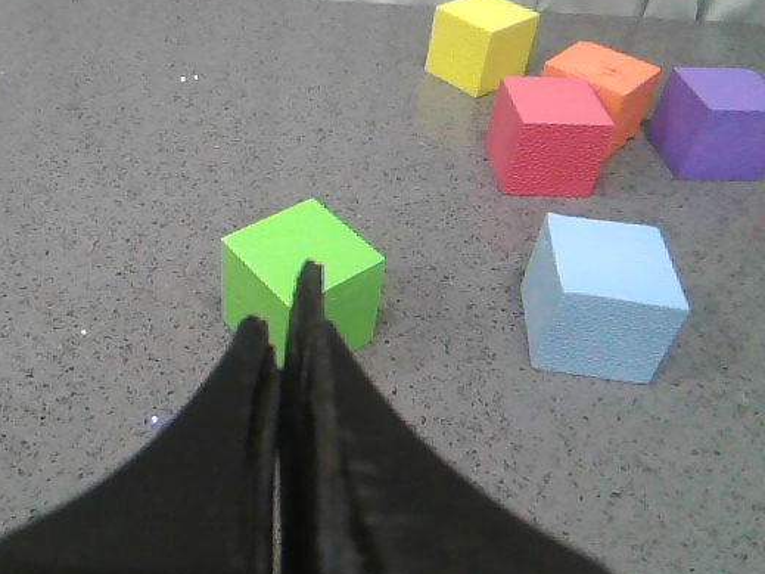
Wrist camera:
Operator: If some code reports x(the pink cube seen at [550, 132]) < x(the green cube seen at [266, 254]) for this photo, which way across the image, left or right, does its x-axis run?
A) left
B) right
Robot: A
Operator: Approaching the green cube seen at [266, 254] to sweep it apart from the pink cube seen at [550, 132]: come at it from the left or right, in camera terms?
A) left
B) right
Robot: B
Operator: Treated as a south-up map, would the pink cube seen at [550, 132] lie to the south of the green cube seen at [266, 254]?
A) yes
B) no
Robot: A
